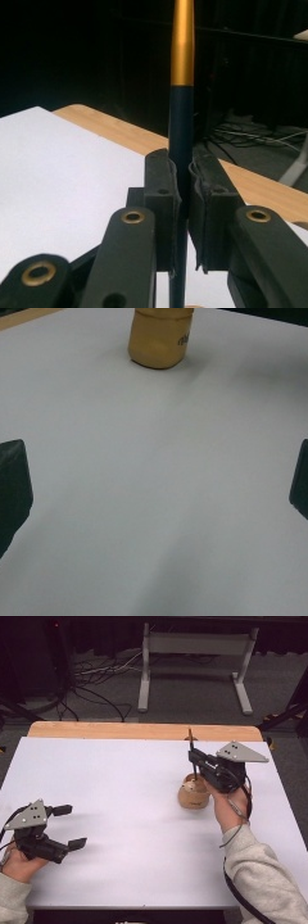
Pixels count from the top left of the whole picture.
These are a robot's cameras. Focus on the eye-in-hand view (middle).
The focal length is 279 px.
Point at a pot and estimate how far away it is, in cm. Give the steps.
Pixel: (159, 338)
Opposite edges: (130, 338), (187, 338)
Size in the image = 187 - 130 = 57 px
True size ≈ 7.0 cm
Distance from the camera = focal length * true size / size in the image = 279 * 7.0 / 57 = 34.3 cm
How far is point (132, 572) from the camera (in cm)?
16.0
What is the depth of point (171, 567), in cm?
16.4
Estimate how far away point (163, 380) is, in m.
0.33
